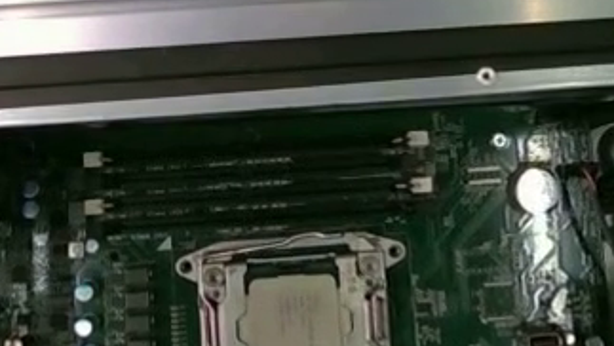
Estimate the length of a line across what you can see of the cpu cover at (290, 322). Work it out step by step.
Physical size ≈ 8.3 cm
Edge pixels: (200, 328), (388, 317)
Apparent size = √((388 - 200)² + (328 - 317)²) = 188 px
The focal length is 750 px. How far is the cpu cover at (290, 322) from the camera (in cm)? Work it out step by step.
Distance from the camera = focal length · physical size / apparent size = 750 · 8.3 / 188 = 33.1 cm
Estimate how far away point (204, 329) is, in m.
0.330
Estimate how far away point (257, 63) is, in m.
0.199
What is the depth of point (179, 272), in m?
0.337
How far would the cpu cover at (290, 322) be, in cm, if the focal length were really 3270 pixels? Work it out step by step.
Distance from the camera = focal length · physical size / apparent size = 3270 · 8.3 / 188 = 144.4 cm
